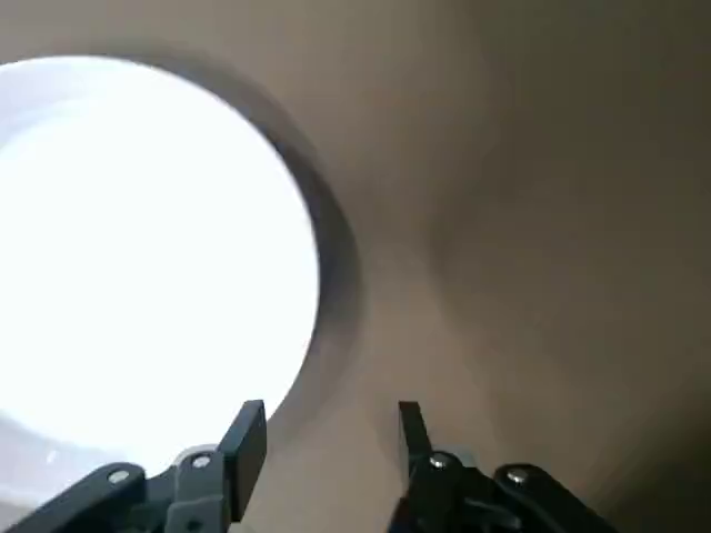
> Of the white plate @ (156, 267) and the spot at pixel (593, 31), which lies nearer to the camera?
The white plate @ (156, 267)
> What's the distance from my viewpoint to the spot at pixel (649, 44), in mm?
Around 231 millimeters
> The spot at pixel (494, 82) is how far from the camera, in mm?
Around 218 millimeters
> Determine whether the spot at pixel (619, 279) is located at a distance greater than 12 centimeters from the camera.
Yes
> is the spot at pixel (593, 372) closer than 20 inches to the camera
Yes
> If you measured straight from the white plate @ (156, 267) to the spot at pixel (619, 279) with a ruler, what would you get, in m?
Around 0.239 meters
